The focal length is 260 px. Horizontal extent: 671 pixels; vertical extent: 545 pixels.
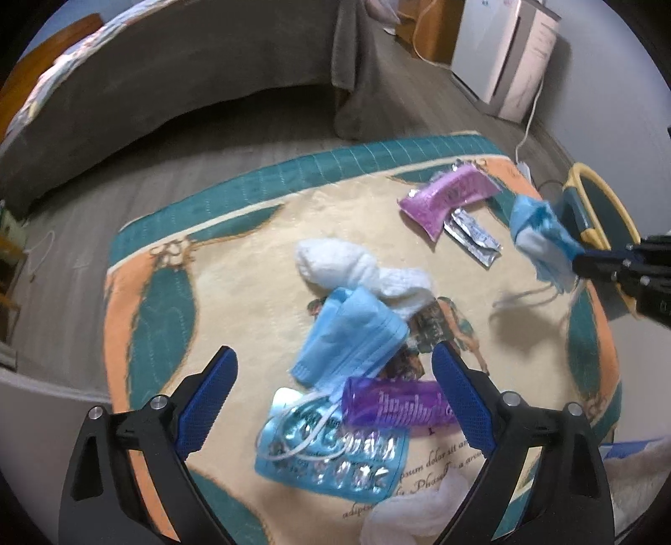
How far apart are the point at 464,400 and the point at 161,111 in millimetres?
854

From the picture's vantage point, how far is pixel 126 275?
7.45 inches

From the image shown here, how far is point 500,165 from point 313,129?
0.542 metres

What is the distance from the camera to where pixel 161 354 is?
0.552 ft

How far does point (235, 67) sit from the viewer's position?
436 mm

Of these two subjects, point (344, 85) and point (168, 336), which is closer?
point (168, 336)

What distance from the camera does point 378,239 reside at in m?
0.213

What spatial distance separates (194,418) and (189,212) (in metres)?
0.206

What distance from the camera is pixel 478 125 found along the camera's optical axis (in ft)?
2.295

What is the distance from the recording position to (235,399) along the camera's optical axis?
0.522 feet

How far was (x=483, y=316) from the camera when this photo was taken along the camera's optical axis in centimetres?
18.6

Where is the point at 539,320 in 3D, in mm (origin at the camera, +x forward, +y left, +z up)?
(178, -185, -40)

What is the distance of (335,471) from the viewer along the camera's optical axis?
13.3 cm

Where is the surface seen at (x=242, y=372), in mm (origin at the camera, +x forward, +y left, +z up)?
(169, 67, -69)

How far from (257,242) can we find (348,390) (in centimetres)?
13.8

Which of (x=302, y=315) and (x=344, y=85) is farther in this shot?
(x=344, y=85)

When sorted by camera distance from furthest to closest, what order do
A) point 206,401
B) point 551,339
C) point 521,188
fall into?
point 521,188 → point 551,339 → point 206,401

